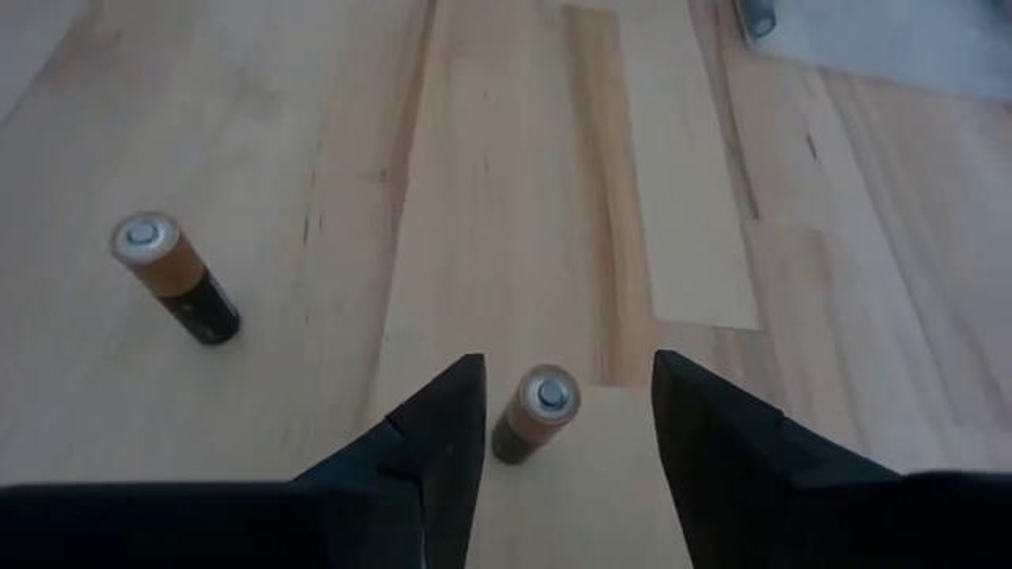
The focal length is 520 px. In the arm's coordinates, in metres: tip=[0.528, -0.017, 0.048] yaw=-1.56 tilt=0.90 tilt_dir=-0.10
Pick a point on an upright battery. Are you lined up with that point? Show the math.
Upright battery: pixel (535, 413)
Going straight down, the gripper lands at: (555, 382)
Error right in the image ≈ -0.004 m
Error up in the image ≈ -0.007 m
Image right, in the arm's axes = (cos(yaw), sin(yaw)) = (cos(-1.56), sin(-1.56)) = (0.011, -1.000)
Image up, in the arm's axes = (-sin(yaw), cos(yaw)) = (1.000, 0.011)
Move = error right × image right + error up × image up = -0.004 × (0.011, -1.000) + (-0.007) × (1.000, 0.011) = (-0.007, 0.004) m
Goal = tip + move = (0.528, -0.017) + (-0.007, 0.004) = (0.521, -0.013) m
Length of the move = √((-0.007)² + 0.004²) = 0.008 m
Lined up (within 0.02 m)? 0.008 < 0.02, so yes
